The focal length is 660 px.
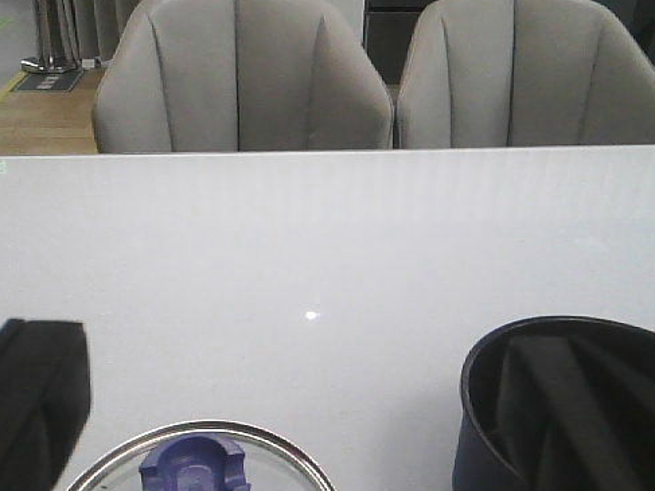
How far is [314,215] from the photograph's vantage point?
2.426ft

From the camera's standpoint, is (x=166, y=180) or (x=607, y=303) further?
(x=166, y=180)

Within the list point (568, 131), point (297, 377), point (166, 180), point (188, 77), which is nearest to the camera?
point (297, 377)

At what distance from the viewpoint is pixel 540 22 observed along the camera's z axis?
118.7 cm

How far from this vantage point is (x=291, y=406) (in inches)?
18.80

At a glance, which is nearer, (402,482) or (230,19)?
(402,482)

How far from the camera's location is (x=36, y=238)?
0.67 meters

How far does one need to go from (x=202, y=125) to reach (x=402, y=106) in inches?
13.45

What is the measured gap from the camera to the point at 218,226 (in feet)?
2.32

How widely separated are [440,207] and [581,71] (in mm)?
580

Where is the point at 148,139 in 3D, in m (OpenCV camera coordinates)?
(-0.290, -0.172, 1.055)

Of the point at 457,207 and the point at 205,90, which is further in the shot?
the point at 205,90

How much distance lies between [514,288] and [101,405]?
0.38m

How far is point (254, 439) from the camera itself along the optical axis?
0.44 meters

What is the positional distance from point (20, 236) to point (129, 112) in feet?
1.29

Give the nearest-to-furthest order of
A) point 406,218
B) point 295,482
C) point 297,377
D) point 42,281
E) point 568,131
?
point 295,482
point 297,377
point 42,281
point 406,218
point 568,131

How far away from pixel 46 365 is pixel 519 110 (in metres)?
1.23

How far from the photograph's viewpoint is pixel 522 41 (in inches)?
47.10

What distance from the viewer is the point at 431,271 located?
0.65 m

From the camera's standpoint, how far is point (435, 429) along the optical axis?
0.46 m

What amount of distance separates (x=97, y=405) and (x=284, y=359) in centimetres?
14.2

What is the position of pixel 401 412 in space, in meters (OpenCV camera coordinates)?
(0.052, 0.118, 0.477)

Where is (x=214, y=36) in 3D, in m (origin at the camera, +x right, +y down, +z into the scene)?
(-0.191, -0.353, 1.099)
